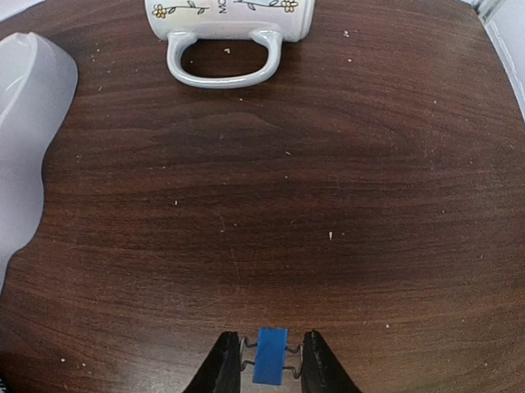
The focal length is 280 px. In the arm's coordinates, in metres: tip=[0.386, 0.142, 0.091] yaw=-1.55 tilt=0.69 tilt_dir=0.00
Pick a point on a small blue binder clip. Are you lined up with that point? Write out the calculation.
Small blue binder clip: pixel (271, 352)
Where the gripper would land, going straight down: (270, 332)
Gap right in the picture: about 0.000 m
Gap up in the picture: about -0.009 m
Picture right, in the arm's axes = (cos(yaw), sin(yaw)) = (cos(-1.55), sin(-1.55)) = (0.021, -1.000)
Picture up, in the arm's axes = (-sin(yaw), cos(yaw)) = (1.000, 0.021)
Move = gap right * picture right + gap up * picture up = 0.000 * (0.021, -1.000) + (-0.009) * (1.000, 0.021) = (-0.009, 0.000) m
Target = tip + move = (0.386, 0.142) + (-0.009, 0.000) = (0.377, 0.142) m
Distance to move = sqrt((-0.009)^2 + 0.000^2) = 0.009 m
Lined up (within 0.02 m)? 0.009 < 0.02, so yes
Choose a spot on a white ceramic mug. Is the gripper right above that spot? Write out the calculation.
White ceramic mug: pixel (230, 17)
Where the gripper would land, going straight down: (270, 332)
Gap right in the picture: about -0.022 m
Gap up in the picture: about 0.191 m
Picture right, in the arm's axes = (cos(yaw), sin(yaw)) = (cos(-1.55), sin(-1.55)) = (0.021, -1.000)
Picture up, in the arm's axes = (-sin(yaw), cos(yaw)) = (1.000, 0.021)
Move = gap right * picture right + gap up * picture up = -0.022 * (0.021, -1.000) + 0.191 * (1.000, 0.021) = (0.191, 0.026) m
Target = tip + move = (0.386, 0.142) + (0.191, 0.026) = (0.577, 0.168) m
Distance to move = sqrt(0.191^2 + 0.026^2) = 0.193 m
Lined up (within 0.02 m)? 0.193 >= 0.02, so no
